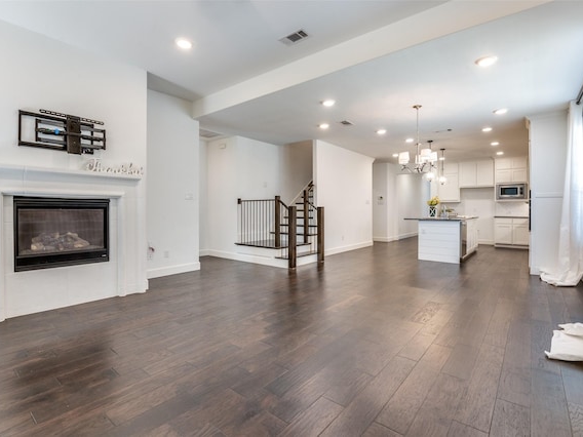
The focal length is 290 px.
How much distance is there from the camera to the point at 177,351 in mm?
2348

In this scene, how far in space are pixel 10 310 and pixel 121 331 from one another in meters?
1.42

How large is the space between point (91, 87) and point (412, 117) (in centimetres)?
492

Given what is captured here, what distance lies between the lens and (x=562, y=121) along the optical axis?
192 inches

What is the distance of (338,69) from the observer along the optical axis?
11.3 feet

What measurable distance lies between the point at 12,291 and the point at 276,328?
9.29ft

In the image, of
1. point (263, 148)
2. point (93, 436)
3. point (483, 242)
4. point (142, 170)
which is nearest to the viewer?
point (93, 436)

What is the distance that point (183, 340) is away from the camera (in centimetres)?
255

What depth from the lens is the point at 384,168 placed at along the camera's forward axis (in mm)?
10485

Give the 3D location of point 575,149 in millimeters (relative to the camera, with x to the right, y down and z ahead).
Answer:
(4184, -1022, 4337)

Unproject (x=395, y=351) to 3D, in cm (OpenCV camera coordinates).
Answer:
(82, 105, 232)

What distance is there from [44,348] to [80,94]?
288cm

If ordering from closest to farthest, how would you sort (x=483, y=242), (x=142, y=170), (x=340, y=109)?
(x=142, y=170) < (x=340, y=109) < (x=483, y=242)

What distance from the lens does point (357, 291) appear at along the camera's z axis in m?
4.01

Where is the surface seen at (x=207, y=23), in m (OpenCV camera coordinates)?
(-0.86, -2.02, 3.03)

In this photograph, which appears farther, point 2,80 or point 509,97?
point 509,97

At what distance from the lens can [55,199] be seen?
3365 mm

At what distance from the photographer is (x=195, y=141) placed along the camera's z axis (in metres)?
5.51

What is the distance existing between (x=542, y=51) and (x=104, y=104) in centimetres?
510

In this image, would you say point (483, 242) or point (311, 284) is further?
point (483, 242)

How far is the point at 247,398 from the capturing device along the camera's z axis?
1.73m

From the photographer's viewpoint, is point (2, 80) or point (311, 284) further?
point (311, 284)

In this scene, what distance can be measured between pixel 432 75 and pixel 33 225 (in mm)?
4948
